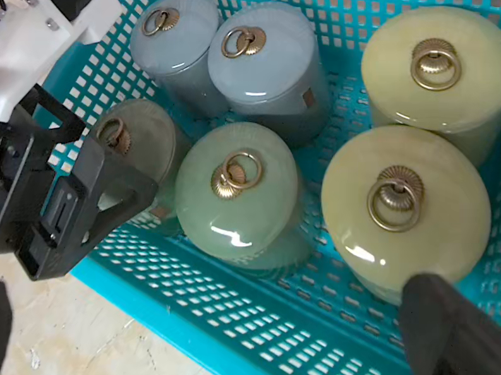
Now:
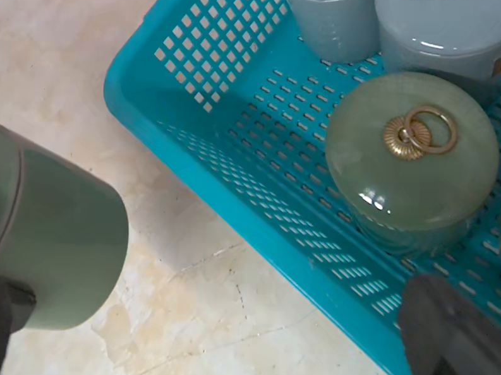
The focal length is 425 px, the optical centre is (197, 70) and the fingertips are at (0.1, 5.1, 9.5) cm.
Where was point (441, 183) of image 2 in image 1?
[262, 210]
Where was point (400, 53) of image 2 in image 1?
[232, 106]
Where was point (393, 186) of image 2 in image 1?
[231, 223]
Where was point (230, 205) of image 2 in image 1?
[116, 287]
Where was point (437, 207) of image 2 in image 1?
[266, 230]
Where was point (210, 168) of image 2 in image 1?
[100, 257]
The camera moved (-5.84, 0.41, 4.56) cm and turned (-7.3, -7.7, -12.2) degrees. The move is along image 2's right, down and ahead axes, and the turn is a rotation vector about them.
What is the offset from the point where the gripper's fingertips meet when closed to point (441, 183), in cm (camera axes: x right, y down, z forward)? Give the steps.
Match in image 1: (262, 210)
Lens distortion: small
Corrected for the turn = (262, 210) rotated by (7.3, 7.7, 12.2) degrees = (293, 171)
Parallax in x = 293 - 441 = -148 px
Pixels from centre = 293 - 197 = 96 px
Depth = (focal length × move right - pixels from centre × move ahead) / parallax = (425 × (-5.84) - 96 × 4.56) / (-148) = (-2482 - 437.76) / (-148) = -2919.76 / (-148) = 19.7 cm
Right of the camera ≈ 11.3 cm
Down from the camera ≈ 4.9 cm
From the fingertips = (right, down, depth) - fingertips = (11.3, 4.9, 19.7) - (0.1, 5.1, 9.5) = (11.2, -0.2, 10.2) cm
Between the fingers? no
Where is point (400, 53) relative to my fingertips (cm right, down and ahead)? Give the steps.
Match in image 1: (232, 106)
Lens distortion: small
Corrected for the turn = (232, 106) rotated by (7.3, 7.7, 12.2) degrees = (287, 65)
Parallax in x = 287 - 400 = -113 px
Pixels from centre = 287 - 197 = 90 px
Depth = (focal length × move right - pixels from centre × move ahead) / parallax = (425 × (-5.84) - 90 × 4.56) / (-113) = (-2482 - 410.4) / (-113) = -2892.4 / (-113) = 25.6 cm
Right of the camera = (x - centre x) × depth / focal length = (400 - 197) × 25.6 / 425 = 12.2 cm
Down from the camera = (y - centre y) × depth / focal length = (53 - 70) × 25.6 / 425 = -1.0 cm
From the fingertips = (right, down, depth) - fingertips = (12.2, -1.0, 25.6) - (0.1, 5.1, 9.5) = (12.1, -6.1, 16.1) cm
Between the fingers? no
